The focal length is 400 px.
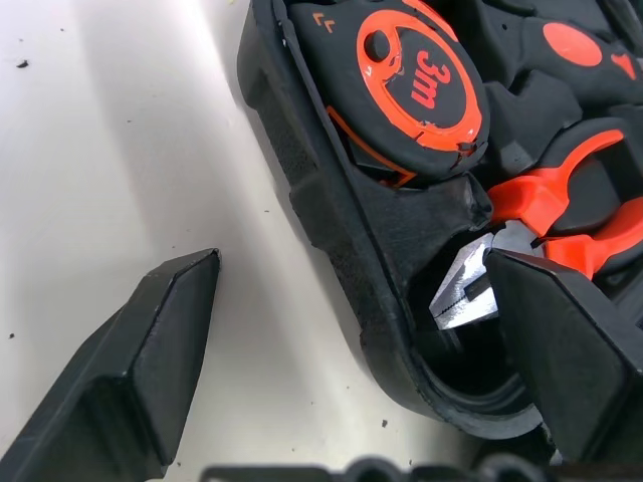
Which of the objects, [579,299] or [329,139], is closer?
[579,299]

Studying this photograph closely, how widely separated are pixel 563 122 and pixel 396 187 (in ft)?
0.258

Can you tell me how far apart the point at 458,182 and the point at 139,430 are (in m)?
0.097

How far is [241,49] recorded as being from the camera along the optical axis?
105 millimetres

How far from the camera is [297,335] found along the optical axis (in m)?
0.107

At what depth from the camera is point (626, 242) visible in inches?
5.12

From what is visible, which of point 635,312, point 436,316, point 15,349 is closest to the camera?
point 15,349

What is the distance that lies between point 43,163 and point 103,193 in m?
0.015

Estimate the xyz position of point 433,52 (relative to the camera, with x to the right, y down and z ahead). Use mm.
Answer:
(33, -55, 113)

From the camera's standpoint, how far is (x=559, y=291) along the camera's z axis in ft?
0.240

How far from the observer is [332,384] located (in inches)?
4.23

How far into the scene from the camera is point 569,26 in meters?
0.154

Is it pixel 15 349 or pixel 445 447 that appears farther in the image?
pixel 445 447

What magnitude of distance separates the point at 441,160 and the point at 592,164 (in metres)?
0.079

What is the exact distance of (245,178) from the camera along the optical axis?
113mm

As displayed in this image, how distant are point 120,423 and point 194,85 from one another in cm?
9.1

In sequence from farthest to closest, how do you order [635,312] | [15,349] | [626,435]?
[635,312] → [15,349] → [626,435]

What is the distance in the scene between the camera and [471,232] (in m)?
0.114

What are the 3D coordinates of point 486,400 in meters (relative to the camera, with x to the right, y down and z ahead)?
(0.041, 0.038, 0.096)

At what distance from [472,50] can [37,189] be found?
0.459ft

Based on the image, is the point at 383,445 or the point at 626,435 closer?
the point at 626,435

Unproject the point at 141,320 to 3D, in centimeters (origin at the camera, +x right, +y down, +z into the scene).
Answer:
(-3.0, 1.3, 6.7)

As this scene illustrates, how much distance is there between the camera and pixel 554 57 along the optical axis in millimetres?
144
